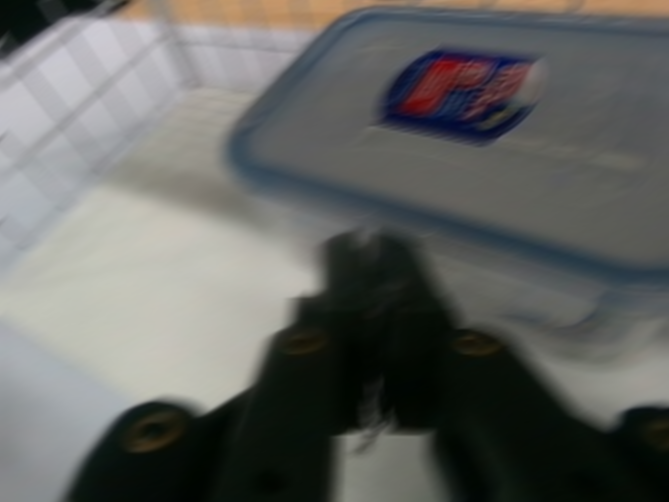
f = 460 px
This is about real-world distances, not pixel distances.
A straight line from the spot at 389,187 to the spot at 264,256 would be 8 centimeters long.
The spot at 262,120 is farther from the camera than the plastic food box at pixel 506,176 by 3 centimeters.
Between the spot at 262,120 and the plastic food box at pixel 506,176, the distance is 7 centimeters.
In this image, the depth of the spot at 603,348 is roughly 10 centimeters.
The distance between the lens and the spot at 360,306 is 7 centimeters.
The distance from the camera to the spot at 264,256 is 17 centimeters.
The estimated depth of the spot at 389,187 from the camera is 10 centimeters.
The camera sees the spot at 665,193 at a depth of 9 centimeters.
